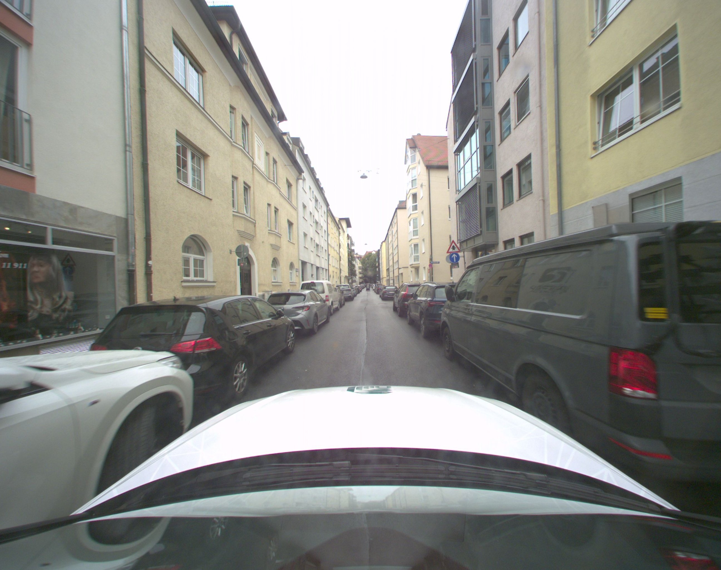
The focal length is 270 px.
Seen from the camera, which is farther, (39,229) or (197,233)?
(197,233)

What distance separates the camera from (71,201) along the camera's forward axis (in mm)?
5492

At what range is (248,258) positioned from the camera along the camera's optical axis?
45.7ft

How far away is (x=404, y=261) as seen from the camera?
4751 centimetres

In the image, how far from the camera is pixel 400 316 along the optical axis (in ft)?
42.7

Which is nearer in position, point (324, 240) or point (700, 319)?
point (700, 319)

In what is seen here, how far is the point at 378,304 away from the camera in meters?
20.5

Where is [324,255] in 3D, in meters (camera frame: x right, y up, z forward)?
(-5.68, 3.89, 37.37)

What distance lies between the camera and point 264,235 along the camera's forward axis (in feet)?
52.1

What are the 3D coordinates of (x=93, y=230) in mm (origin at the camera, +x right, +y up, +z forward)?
(-5946, 1144, 5894)

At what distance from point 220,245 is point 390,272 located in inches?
2192

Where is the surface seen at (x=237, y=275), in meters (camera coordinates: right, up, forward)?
(-5.82, 0.37, 12.32)

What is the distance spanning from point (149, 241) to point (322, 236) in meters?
29.1

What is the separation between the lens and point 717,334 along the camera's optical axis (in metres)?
1.73

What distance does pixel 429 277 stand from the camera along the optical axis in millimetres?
24329

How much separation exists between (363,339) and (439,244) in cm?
1966

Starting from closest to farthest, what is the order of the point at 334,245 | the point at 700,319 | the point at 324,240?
the point at 700,319
the point at 324,240
the point at 334,245

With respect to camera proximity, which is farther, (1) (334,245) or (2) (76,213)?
(1) (334,245)

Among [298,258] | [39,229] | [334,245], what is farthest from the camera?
[334,245]

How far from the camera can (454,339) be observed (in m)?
5.14

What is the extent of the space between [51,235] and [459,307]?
25.5ft

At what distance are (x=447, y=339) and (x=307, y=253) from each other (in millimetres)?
22503

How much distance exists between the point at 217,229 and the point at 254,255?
3.57 metres
